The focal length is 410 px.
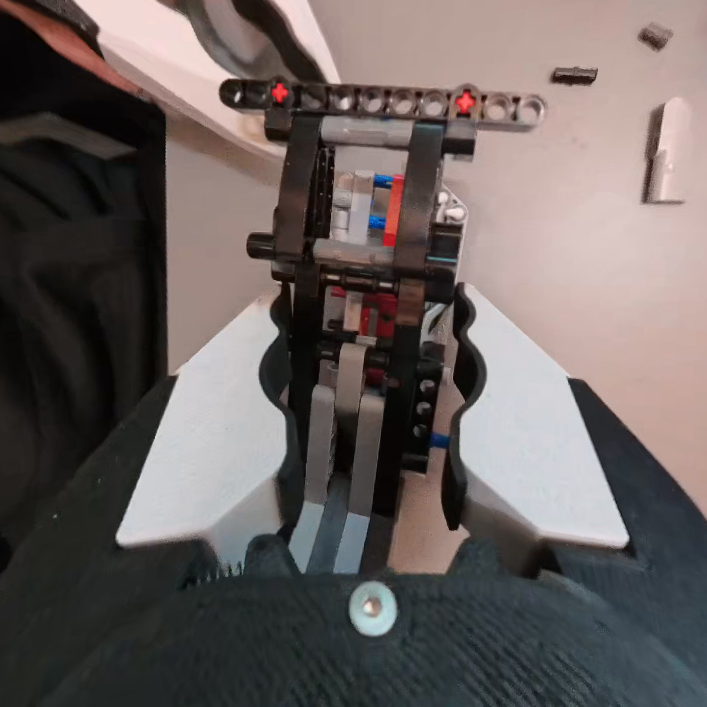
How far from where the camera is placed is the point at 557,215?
167mm

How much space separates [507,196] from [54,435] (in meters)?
0.279

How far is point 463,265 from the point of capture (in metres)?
0.182

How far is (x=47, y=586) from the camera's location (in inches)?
2.36

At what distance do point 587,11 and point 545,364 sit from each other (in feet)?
0.518

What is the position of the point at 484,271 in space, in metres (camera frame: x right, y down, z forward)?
(0.060, -0.038, 0.181)

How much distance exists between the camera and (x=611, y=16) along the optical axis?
0.482ft

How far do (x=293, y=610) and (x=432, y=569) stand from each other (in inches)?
7.44

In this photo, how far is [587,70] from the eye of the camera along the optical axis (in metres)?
0.149

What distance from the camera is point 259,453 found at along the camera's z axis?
76mm

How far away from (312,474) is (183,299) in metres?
0.145

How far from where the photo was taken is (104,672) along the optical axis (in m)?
0.049

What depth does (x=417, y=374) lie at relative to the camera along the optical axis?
12.0 cm

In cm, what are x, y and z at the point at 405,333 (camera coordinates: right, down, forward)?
(1.5, -0.6, 11.3)

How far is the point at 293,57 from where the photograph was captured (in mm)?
139

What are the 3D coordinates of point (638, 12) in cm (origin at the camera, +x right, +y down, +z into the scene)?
(11.1, -13.3, 14.4)

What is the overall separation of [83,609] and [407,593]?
0.042 meters
